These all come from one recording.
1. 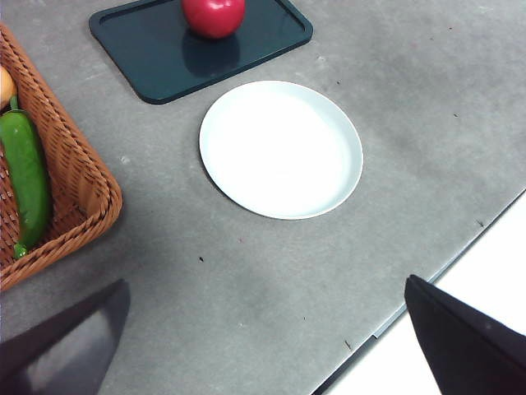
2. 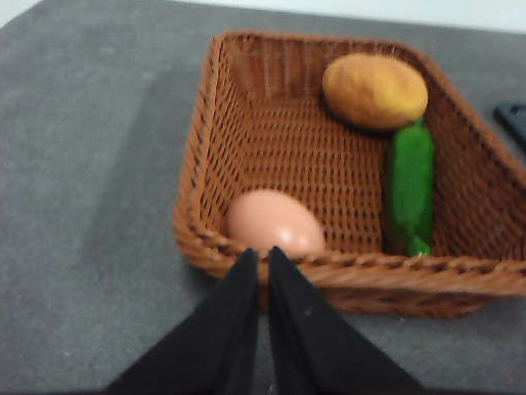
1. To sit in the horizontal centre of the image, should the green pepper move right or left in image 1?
right
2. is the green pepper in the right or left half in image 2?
right
